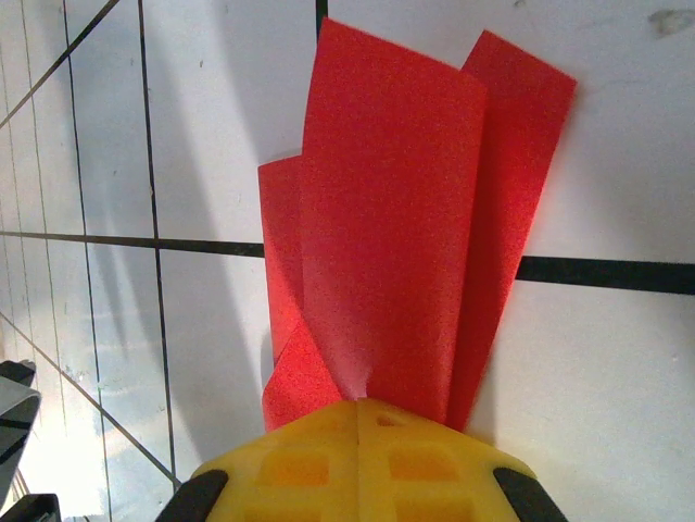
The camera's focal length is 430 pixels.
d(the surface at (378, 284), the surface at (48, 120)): 29.0cm
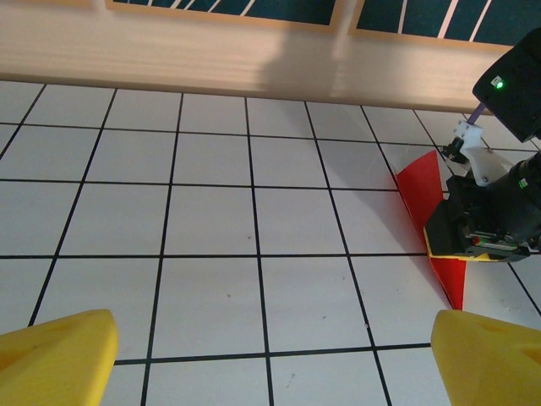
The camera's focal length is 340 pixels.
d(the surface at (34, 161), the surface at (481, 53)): 69.0cm
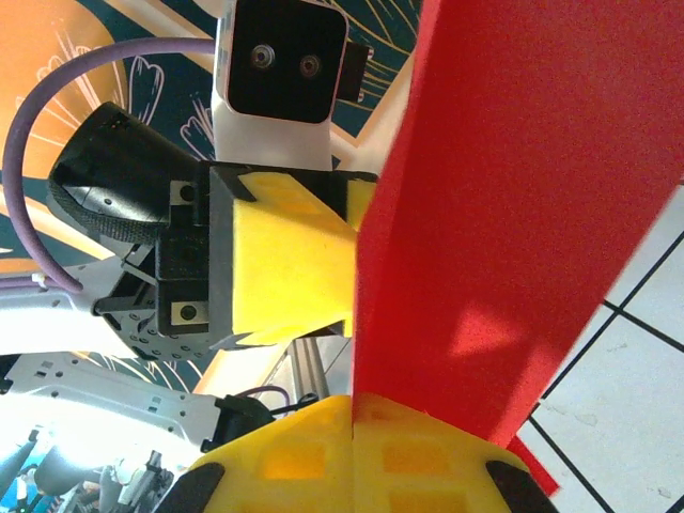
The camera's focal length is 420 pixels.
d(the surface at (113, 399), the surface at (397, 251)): 40.7cm
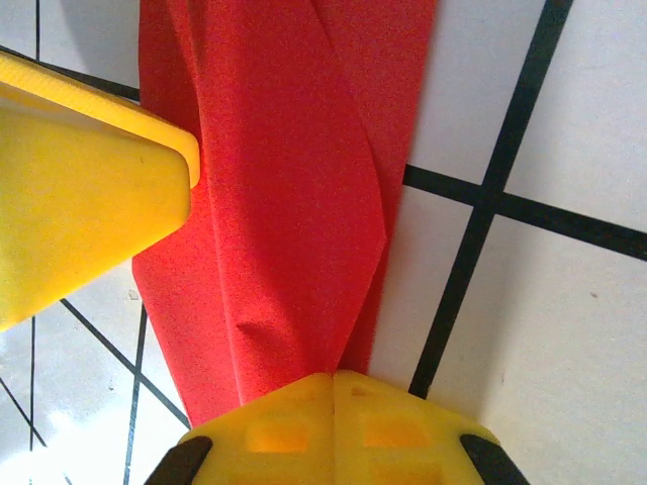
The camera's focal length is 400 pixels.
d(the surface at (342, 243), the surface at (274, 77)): 3.9cm
